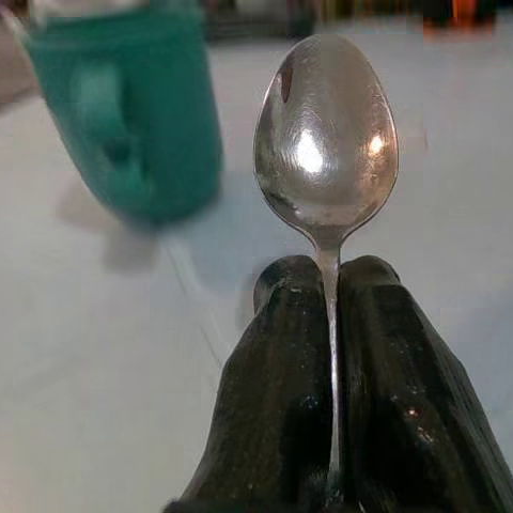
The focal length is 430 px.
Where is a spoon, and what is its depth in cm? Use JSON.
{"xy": [325, 144], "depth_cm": 11.3}
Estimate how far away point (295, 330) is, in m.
0.067
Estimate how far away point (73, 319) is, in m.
0.180
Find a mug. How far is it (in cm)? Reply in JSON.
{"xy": [123, 77], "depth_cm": 16.2}
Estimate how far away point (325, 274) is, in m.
0.106
